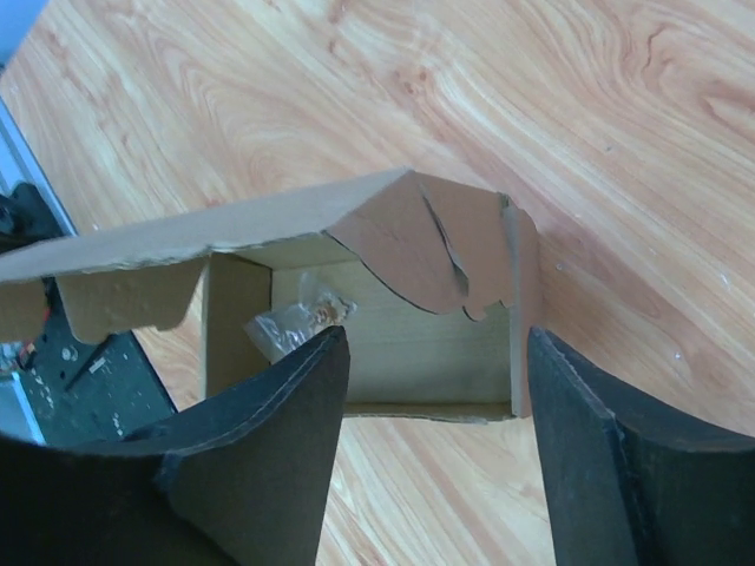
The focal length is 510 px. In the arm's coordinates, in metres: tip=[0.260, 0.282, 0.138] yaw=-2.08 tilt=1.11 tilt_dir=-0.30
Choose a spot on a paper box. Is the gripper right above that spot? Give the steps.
Paper box: at (415, 242)
Where the gripper would land: (521, 357)
Offset right in the image ≈ 0.008 m (measured in the arm's xy plane; from this camera angle, the point appears left of the landing spot)
Offset up in the image ≈ 0.025 m
Image right, in the arm's axes = (cos(yaw), sin(yaw)) = (cos(-2.08), sin(-2.08)) = (-0.487, -0.873)
Image up, in the arm's axes = (-sin(yaw), cos(yaw)) = (0.873, -0.487)
Move = offset right * image right + offset up * image up = 0.008 * (-0.487, -0.873) + 0.025 * (0.873, -0.487) = (0.018, -0.019) m
Goal = tip + move = (0.260, 0.282) + (0.018, -0.019) = (0.278, 0.263) m
Length of the move = sqrt(0.018^2 + (-0.019)^2) = 0.026 m
Lined up (within 0.02 m)? 0.026 >= 0.02, so no
